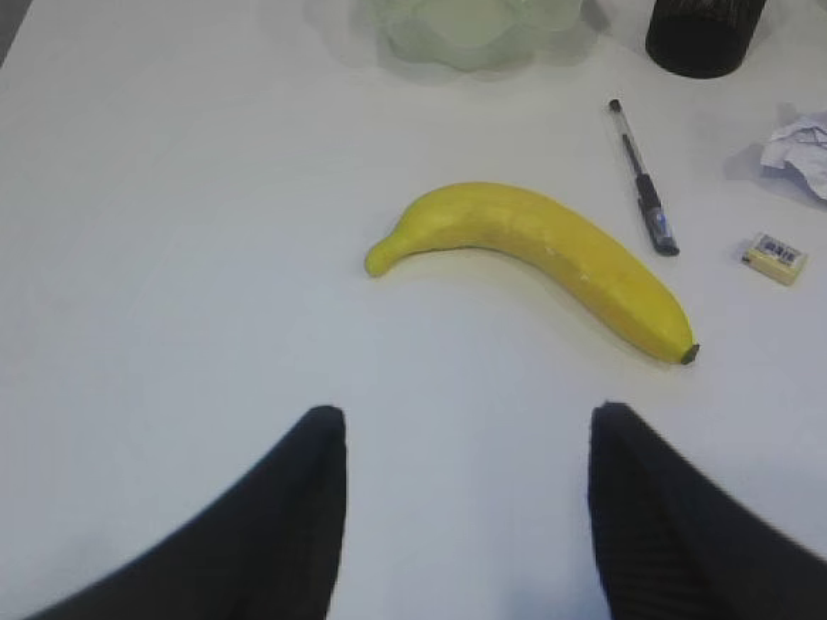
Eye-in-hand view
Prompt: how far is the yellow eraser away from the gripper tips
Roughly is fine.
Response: 14 in.

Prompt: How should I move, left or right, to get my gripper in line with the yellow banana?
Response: Right.

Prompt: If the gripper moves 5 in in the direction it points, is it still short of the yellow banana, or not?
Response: Yes.

